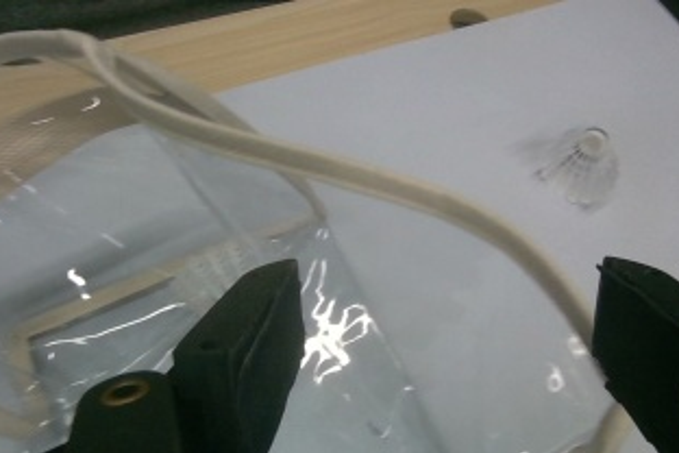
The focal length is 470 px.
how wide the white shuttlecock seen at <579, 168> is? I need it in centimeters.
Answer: 6.6cm
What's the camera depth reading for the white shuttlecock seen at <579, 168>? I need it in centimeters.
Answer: 43.6cm
